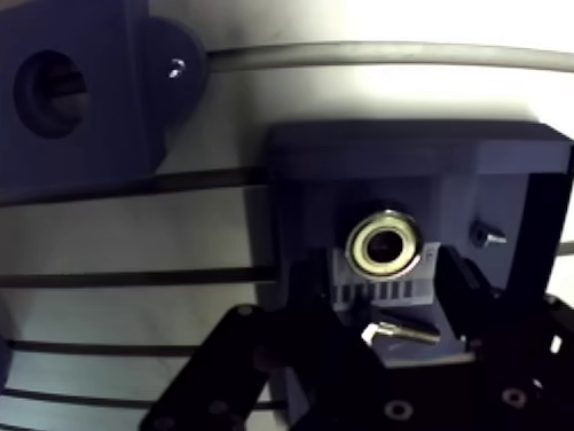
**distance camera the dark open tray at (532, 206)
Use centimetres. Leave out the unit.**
18.0

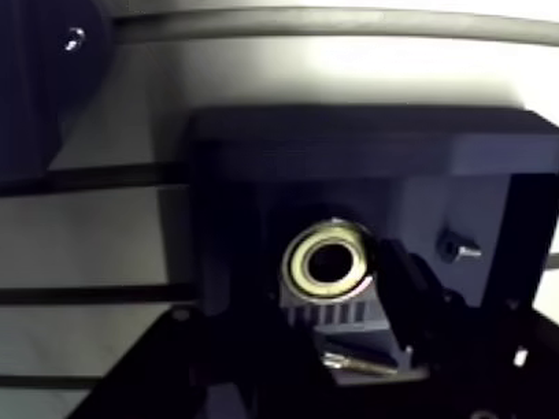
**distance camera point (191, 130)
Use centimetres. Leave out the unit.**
15.4

